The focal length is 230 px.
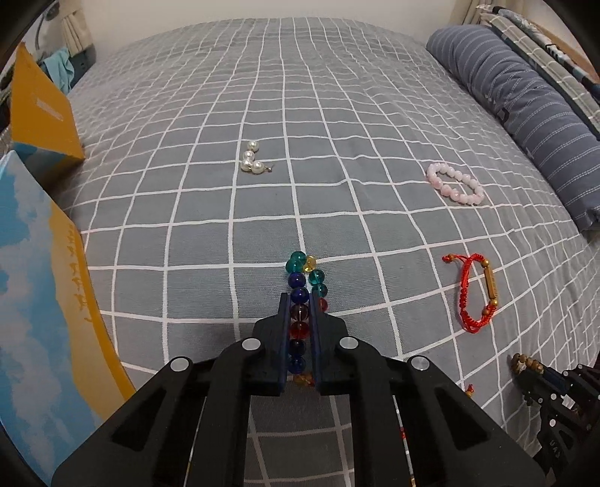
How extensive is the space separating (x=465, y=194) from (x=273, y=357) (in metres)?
0.26

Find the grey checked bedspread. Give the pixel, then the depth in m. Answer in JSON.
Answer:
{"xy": [263, 112], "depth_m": 0.256}

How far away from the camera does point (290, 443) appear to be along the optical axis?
9.8cm

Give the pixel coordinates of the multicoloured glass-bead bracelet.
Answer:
(300, 300)

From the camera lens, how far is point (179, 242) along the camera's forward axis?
154 mm

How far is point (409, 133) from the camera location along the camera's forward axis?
0.857 feet

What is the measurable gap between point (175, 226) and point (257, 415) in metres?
0.14

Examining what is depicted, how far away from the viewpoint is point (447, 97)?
1.311ft

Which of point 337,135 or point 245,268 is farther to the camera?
point 337,135

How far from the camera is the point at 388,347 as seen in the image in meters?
0.13

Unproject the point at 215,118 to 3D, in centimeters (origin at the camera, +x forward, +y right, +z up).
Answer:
(24.5, -10.4, 16.0)

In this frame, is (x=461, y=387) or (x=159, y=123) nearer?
(x=461, y=387)

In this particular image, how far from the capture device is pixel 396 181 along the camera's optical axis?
8.03 inches

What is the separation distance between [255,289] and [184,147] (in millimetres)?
181

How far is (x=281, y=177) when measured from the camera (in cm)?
19.3

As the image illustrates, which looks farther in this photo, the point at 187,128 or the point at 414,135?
the point at 414,135

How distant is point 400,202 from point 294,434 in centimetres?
19.6

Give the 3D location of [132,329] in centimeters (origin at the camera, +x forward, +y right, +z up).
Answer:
(12.1, -11.4, -5.7)

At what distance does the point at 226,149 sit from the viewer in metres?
0.21

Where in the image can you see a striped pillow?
(525, 105)
